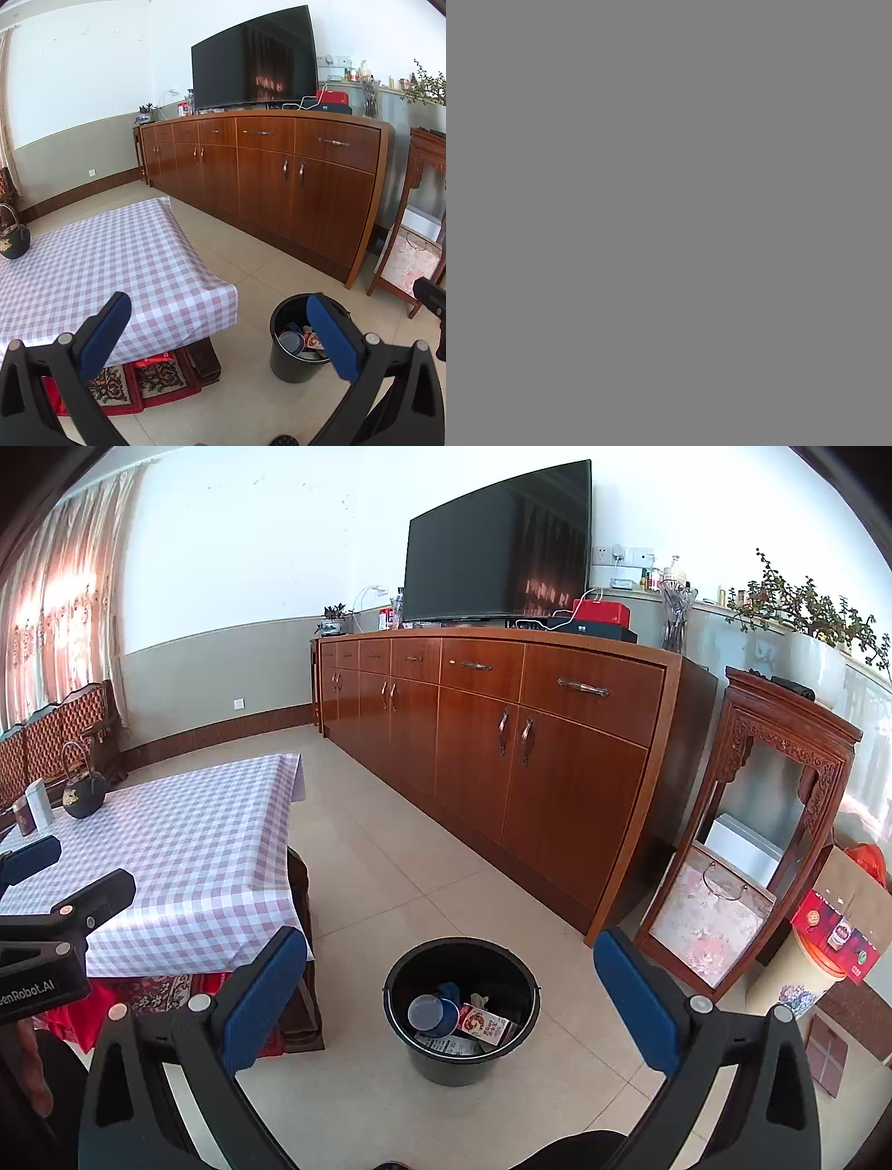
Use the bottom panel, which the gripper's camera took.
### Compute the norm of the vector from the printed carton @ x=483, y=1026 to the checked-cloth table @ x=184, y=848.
56.9 centimetres

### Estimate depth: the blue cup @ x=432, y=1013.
52.6 centimetres

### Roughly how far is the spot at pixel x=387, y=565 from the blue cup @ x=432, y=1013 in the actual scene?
262.5 centimetres

